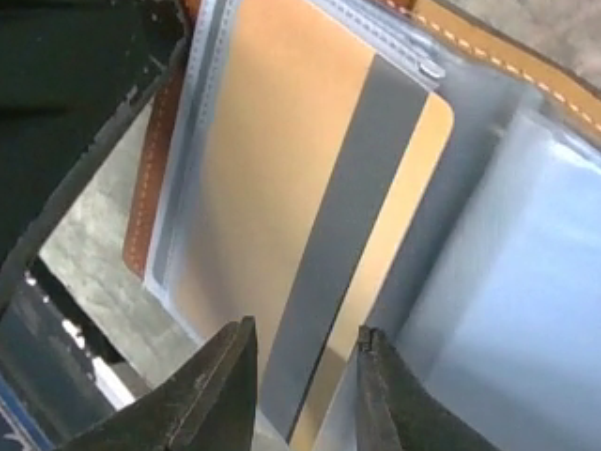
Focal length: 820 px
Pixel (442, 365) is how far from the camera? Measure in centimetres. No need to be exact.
roughly 15 cm

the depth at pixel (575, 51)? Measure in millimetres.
roughly 125 mm

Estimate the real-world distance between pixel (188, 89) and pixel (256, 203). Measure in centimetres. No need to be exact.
roughly 3 cm

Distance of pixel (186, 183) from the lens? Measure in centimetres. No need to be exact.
roughly 18 cm

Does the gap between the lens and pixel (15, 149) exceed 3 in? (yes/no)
yes

